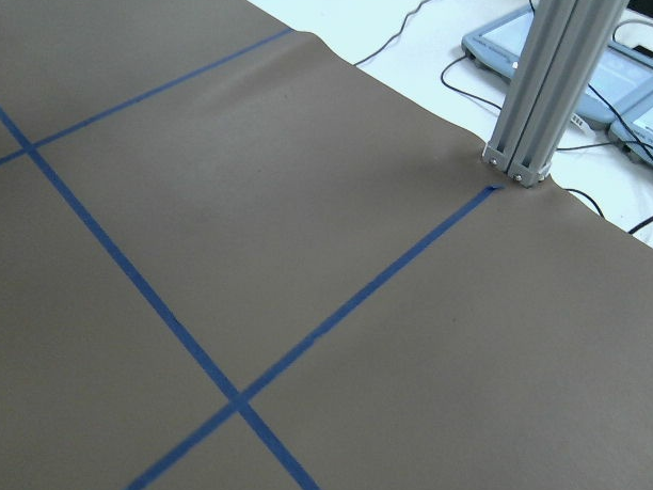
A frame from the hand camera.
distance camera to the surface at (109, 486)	35.2 cm
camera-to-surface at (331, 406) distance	39.1 cm
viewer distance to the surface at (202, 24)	74.5 cm
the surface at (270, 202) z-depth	52.5 cm
